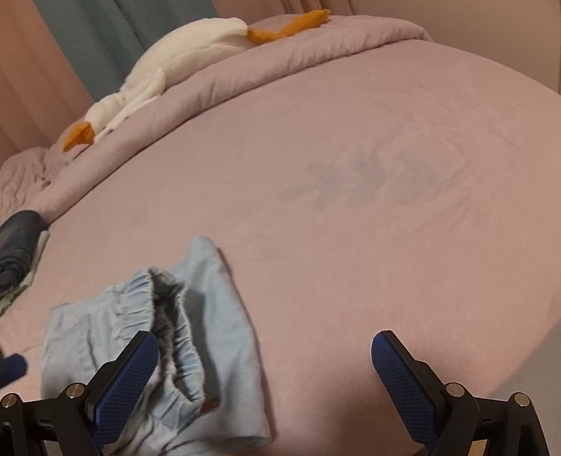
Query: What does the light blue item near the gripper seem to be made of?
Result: Soft fabric, possibly denim
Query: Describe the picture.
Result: A gripper reaches over a bed with a pink sheet, where a light blue garment lies partly folded in front and a white and orange plush toy rests at the far edge.
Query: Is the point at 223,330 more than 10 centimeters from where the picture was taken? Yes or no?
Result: Yes
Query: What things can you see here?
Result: A pink sheet on a bed, folded light blue clothing, a white plush toy with orange parts, a dark item at the left edge, curtains and two gripper fingers.
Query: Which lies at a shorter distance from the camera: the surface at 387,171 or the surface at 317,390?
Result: The surface at 317,390
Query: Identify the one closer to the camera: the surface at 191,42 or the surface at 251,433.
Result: The surface at 251,433
